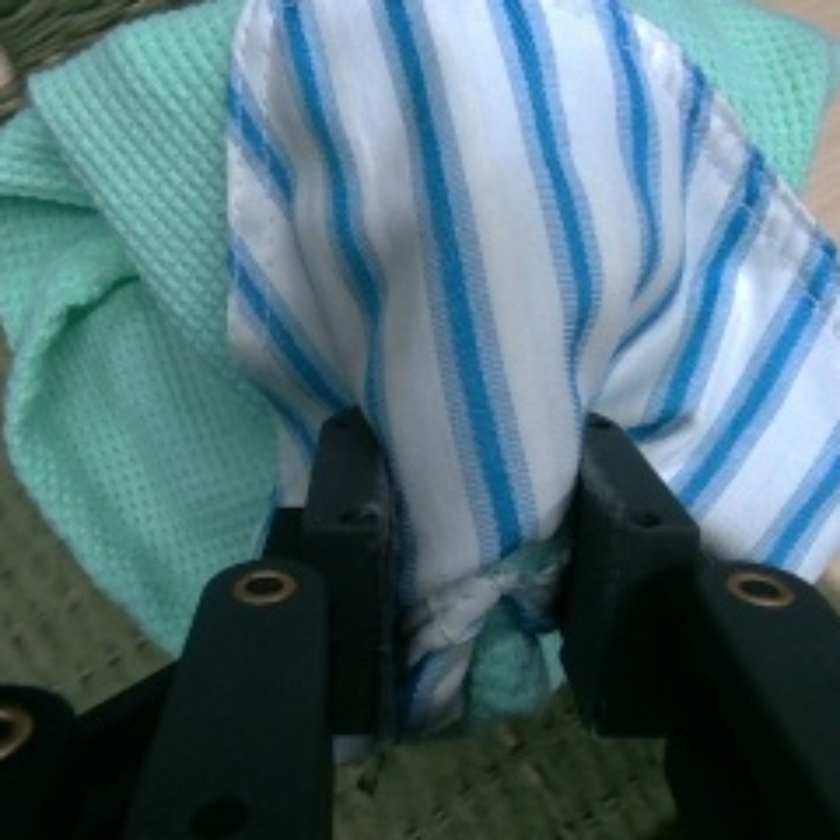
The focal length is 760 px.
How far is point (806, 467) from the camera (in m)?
0.099
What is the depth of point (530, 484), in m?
0.085
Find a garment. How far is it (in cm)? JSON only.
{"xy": [145, 421], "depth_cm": 13.1}
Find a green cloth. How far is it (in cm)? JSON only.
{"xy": [92, 183], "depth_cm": 11.3}
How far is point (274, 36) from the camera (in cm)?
9.7
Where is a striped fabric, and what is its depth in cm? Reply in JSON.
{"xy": [530, 253], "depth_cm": 8.4}
